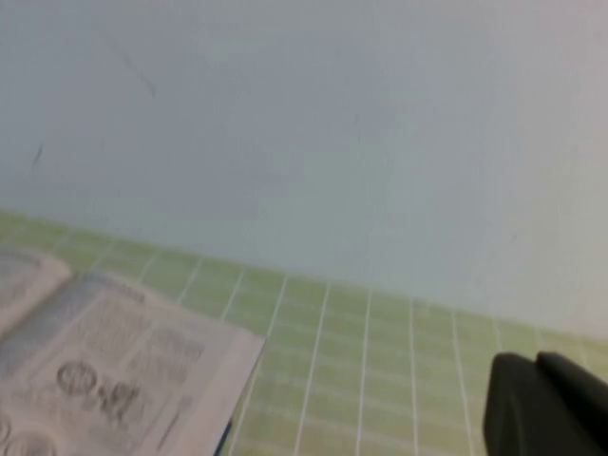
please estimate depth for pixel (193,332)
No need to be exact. 19 inches
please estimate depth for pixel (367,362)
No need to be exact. 20 inches
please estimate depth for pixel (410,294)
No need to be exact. 24 inches
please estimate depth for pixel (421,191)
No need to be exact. 21 inches
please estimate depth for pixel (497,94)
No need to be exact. 19 inches
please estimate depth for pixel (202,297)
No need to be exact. 21 inches
